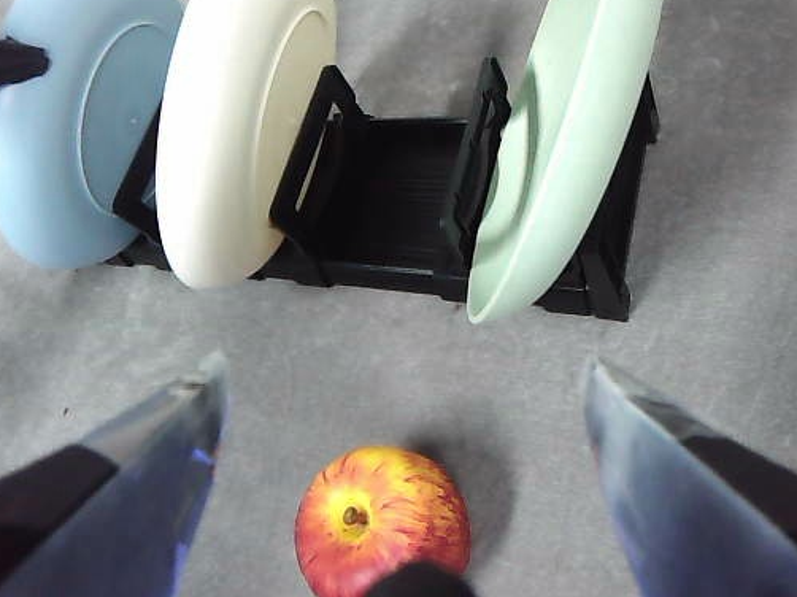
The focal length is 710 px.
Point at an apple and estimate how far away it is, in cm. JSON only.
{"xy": [383, 508], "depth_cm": 29.1}
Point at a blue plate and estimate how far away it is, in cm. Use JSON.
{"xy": [62, 132], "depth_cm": 37.0}
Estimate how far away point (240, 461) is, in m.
0.402
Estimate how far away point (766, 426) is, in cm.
30.9
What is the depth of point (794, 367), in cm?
31.5
